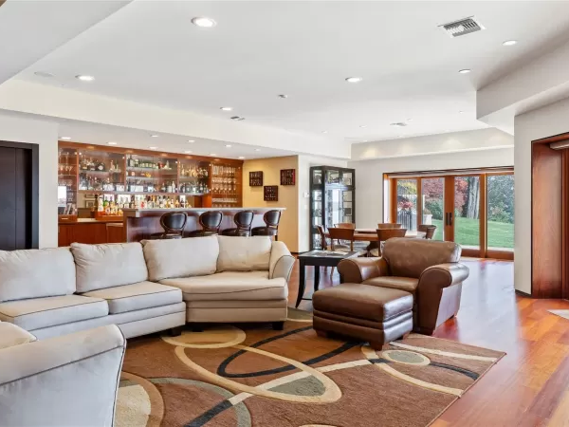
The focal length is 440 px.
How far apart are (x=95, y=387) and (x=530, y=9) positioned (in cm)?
394

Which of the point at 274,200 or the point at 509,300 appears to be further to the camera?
the point at 274,200

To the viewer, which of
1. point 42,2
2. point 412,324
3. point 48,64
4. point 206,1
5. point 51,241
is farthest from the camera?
point 51,241

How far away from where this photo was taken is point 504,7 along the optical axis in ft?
11.1

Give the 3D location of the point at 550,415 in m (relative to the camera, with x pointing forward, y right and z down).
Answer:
(2.45, 1.53, 1.16)

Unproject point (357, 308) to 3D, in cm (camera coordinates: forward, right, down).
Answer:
(361, 61, 79)

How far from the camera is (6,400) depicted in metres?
1.32

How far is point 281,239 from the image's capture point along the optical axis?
35.5 feet

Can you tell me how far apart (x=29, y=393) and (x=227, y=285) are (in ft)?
8.87

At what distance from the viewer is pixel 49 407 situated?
1.42 m

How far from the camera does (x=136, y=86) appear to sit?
5.82 metres

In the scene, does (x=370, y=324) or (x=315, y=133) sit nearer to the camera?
(x=370, y=324)

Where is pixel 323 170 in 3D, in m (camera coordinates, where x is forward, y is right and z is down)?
(10.63, 0.97, -1.05)

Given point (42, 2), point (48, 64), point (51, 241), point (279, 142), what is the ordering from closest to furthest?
point (42, 2), point (48, 64), point (51, 241), point (279, 142)

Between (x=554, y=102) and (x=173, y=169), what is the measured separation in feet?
26.6

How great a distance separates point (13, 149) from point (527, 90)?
675cm

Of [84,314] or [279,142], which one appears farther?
[279,142]

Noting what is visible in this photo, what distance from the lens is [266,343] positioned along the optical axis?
372cm

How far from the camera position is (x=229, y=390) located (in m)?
2.79

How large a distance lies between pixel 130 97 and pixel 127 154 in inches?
141

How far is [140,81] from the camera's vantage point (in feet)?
18.2

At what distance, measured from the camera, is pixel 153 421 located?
7.94 feet

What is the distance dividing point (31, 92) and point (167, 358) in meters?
4.23
